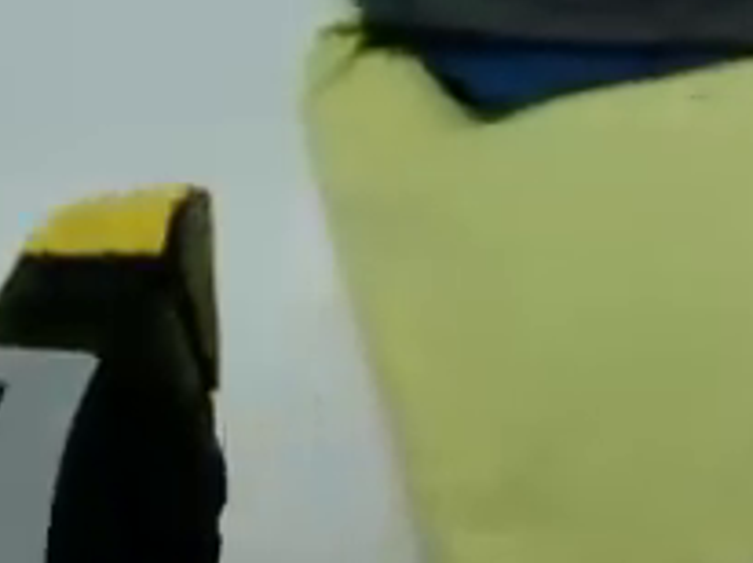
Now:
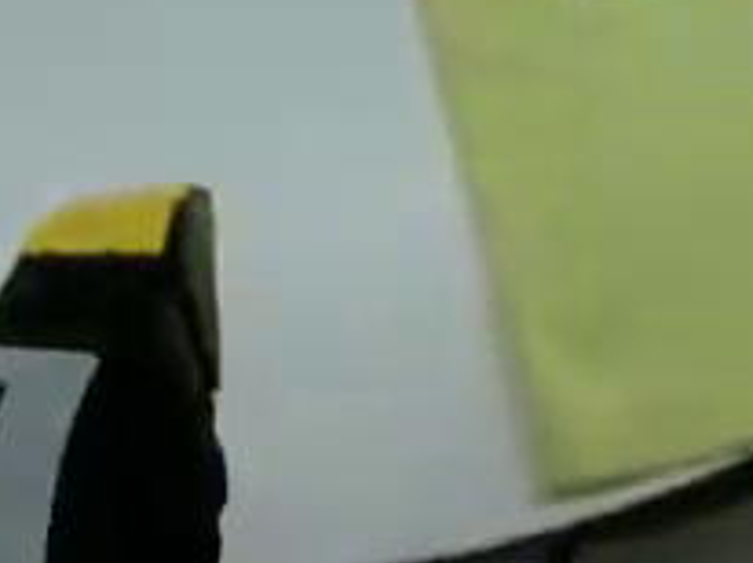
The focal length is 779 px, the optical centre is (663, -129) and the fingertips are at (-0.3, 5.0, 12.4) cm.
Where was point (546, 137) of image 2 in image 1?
[448, 296]
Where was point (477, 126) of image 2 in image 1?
[374, 286]
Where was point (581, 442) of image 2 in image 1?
out of view
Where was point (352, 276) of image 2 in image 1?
[248, 444]
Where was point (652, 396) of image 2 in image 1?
[571, 562]
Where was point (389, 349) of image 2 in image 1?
[288, 518]
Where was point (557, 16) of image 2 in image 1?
[460, 158]
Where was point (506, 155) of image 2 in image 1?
[406, 317]
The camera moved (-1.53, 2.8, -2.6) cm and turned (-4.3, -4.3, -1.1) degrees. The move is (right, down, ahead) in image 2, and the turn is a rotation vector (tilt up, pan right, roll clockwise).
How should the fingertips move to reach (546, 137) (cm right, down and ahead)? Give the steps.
In image 1: (448, 296)
Lens distortion: too large to triangulate
Depth ≈ 26.1 cm
Right of the camera ≈ -4.1 cm
Down from the camera ≈ 9.3 cm
Offset = (right, down, depth) − fingertips = (-4.1, 9.3, 26.1) − (-0.3, 5.0, 12.4) = (-3.8, 4.3, 13.7) cm
If I closed now, would that point be between the fingertips? no
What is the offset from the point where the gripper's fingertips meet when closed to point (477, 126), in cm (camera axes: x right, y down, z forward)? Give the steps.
In image 1: (374, 286)
Lens distortion: too large to triangulate
Depth ≈ 25.6 cm
Right of the camera ≈ -6.5 cm
Down from the camera ≈ 8.9 cm
Offset = (right, down, depth) − fingertips = (-6.5, 8.9, 25.6) − (-0.3, 5.0, 12.4) = (-6.2, 3.9, 13.2) cm
If I closed now, would that point be between the fingertips? no
